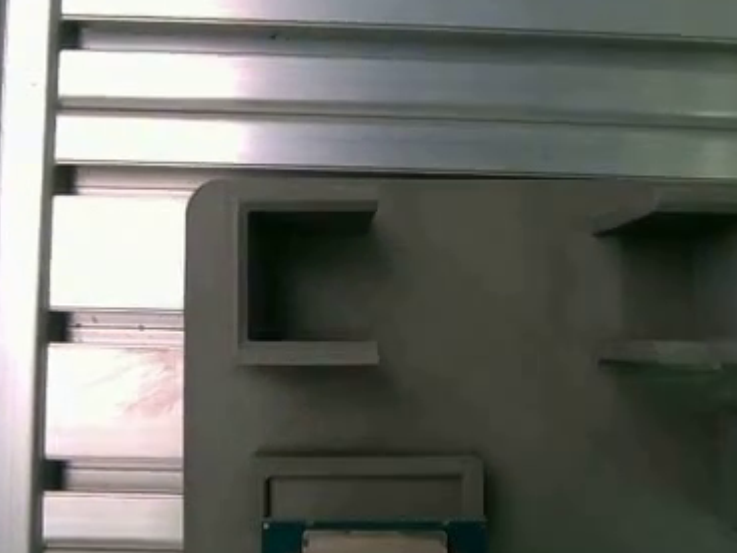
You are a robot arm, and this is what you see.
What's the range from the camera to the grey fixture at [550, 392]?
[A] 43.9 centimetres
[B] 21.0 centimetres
B
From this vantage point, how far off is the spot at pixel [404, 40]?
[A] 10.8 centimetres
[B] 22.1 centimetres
B
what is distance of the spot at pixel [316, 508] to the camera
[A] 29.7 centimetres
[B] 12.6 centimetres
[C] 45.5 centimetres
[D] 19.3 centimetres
D
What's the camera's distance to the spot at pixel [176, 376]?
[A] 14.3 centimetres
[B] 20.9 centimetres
B
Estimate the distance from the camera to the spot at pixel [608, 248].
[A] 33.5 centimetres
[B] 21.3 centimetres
B
